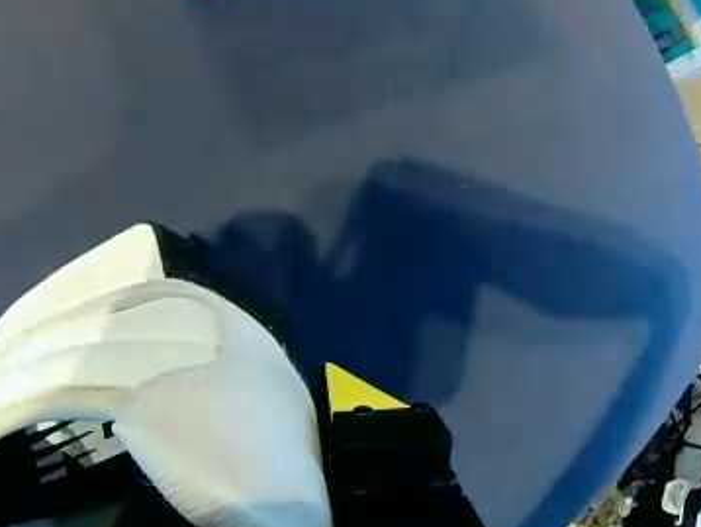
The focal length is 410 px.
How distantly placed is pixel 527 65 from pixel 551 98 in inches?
1.63

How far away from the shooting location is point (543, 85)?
0.361 m

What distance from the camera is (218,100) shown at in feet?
0.857

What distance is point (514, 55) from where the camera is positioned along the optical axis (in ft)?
1.150

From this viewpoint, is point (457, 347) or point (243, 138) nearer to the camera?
point (243, 138)

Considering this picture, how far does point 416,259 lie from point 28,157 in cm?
29.4

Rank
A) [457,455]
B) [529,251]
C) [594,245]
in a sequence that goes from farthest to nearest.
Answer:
[594,245], [529,251], [457,455]

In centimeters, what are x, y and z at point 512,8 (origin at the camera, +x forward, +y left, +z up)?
(35.7, -18.4, 26.3)

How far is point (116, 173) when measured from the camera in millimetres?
238

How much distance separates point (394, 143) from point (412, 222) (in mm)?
61

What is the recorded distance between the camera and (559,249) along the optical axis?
35.4 cm

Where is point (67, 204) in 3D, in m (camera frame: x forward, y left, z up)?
(0.227, 0.188, 0.035)

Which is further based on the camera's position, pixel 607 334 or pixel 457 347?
pixel 607 334

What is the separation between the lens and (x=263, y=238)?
270 millimetres

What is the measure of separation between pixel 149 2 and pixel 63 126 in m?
0.119

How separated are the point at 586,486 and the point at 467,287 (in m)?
0.315

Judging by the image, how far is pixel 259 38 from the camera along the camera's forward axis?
10.69 inches

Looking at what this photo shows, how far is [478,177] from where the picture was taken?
0.326 metres

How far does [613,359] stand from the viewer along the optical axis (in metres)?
0.382

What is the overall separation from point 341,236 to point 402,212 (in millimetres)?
51

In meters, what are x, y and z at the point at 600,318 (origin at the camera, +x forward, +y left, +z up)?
(0.373, -0.262, -0.064)

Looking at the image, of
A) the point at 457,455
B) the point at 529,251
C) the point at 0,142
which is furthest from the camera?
the point at 529,251

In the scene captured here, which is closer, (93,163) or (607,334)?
(93,163)
